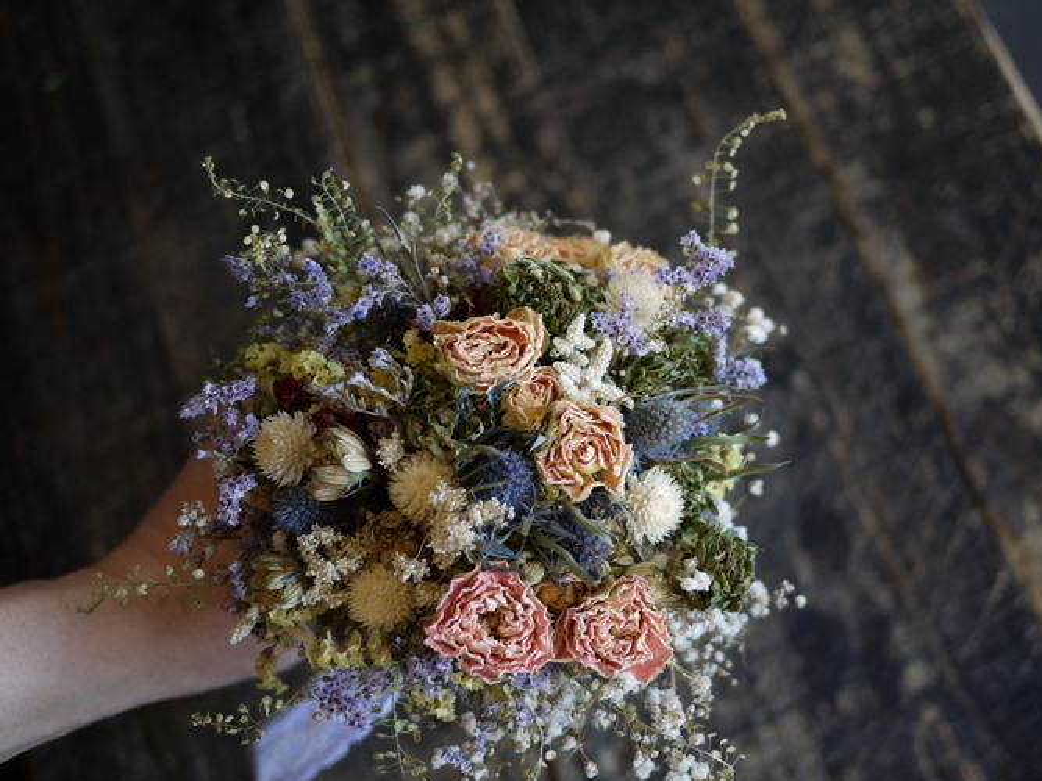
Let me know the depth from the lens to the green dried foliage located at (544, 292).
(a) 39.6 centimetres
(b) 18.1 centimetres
(a) 39.6 centimetres
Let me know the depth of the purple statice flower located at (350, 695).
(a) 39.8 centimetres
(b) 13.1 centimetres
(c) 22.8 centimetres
(a) 39.8 centimetres
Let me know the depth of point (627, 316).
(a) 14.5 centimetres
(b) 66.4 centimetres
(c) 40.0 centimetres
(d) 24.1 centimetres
(c) 40.0 centimetres
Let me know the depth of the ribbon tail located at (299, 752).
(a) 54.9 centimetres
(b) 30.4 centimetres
(a) 54.9 centimetres
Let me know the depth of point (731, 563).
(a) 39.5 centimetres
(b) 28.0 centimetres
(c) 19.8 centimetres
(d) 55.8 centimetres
(a) 39.5 centimetres
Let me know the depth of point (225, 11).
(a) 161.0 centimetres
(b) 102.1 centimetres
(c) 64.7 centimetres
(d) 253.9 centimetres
(c) 64.7 centimetres
